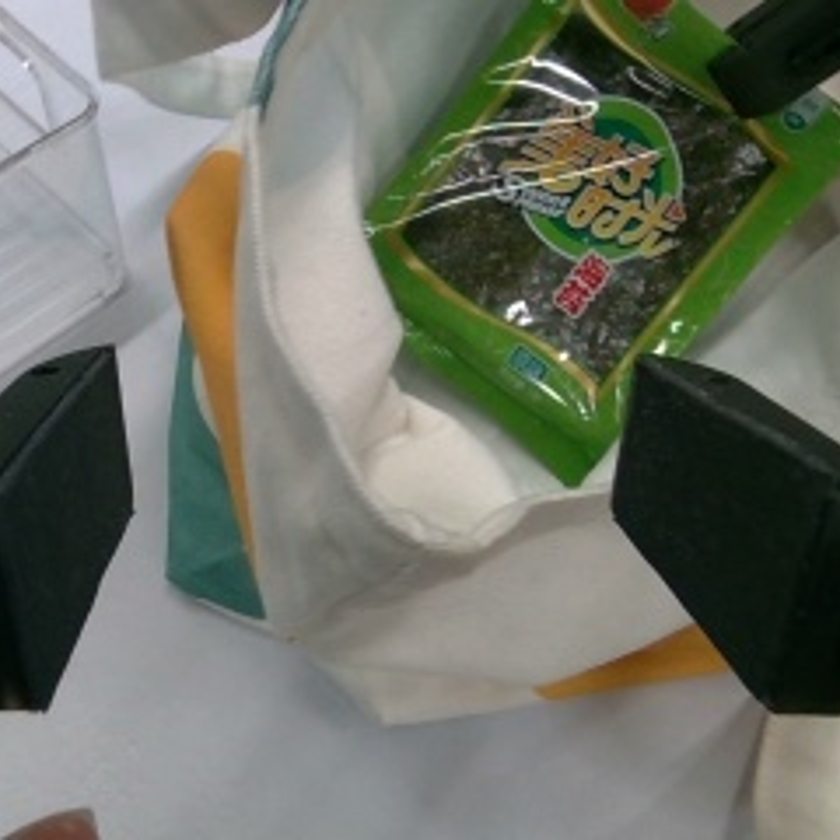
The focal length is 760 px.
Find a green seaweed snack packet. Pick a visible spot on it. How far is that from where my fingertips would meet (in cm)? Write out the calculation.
Where the fingertips would meet: at (355, 387), depth ≈ 10.8 cm
Green seaweed snack packet: at (593, 201), depth ≈ 23.5 cm
Forward = object depth - fingertip depth = 23.5 - 10.8 = 12.7 cm
Right of the fingertips ≈ 7.9 cm
Down from the fingertips ≈ -6.3 cm
Distance = √(forward² + right² + down²) = √(12.7² + 7.9² + (-6.3)²) = 16.2 cm
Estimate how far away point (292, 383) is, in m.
0.109
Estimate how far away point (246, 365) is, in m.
0.121
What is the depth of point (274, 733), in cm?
21.1
